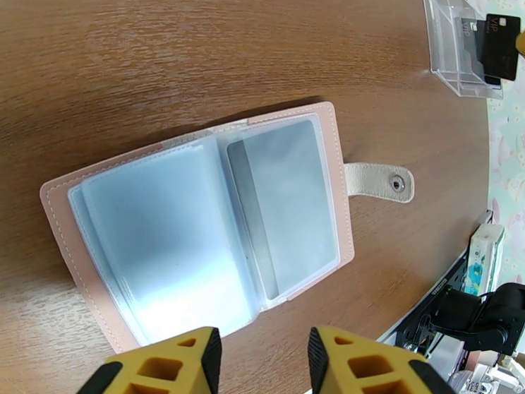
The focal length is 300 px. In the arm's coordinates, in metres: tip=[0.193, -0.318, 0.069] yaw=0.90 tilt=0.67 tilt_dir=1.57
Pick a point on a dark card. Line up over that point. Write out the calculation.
Dark card: at (498, 57)
Where the gripper would land: (214, 282)
Error right in the picture ≈ 0.270 m
Error up in the picture ≈ 0.175 m
Picture right, in the arm's axes = (cos(yaw), sin(yaw)) = (cos(0.90), sin(0.90)) = (0.622, 0.783)
Picture up, in the arm's axes = (-sin(yaw), cos(yaw)) = (-0.783, 0.622)
Move = error right * picture right + error up * picture up = 0.270 * (0.622, 0.783) + 0.175 * (-0.783, 0.622) = (0.031, 0.320) m
New position = tip + move = (0.193, -0.318) + (0.031, 0.320) = (0.224, 0.002) m
Length of the move = sqrt(0.031^2 + 0.320^2) = 0.321 m
Lined up before the move (within 0.02 m)? 0.321 >= 0.02, so no
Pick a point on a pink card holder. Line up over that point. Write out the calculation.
Pink card holder: at (183, 234)
Where the gripper would land: (214, 282)
Error right in the picture ≈ -0.014 m
Error up in the picture ≈ 0.026 m
Picture right, in the arm's axes = (cos(yaw), sin(yaw)) = (cos(0.90), sin(0.90)) = (0.622, 0.783)
Picture up, in the arm's axes = (-sin(yaw), cos(yaw)) = (-0.783, 0.622)
Move = error right * picture right + error up * picture up = -0.014 * (0.622, 0.783) + 0.026 * (-0.783, 0.622) = (-0.029, 0.005) m
New position = tip + move = (0.193, -0.318) + (-0.029, 0.005) = (0.164, -0.313) m
Length of the move = sqrt((-0.029)^2 + 0.005^2) = 0.029 m
Lined up before the move (within 0.02 m)? 0.029 >= 0.02, so no
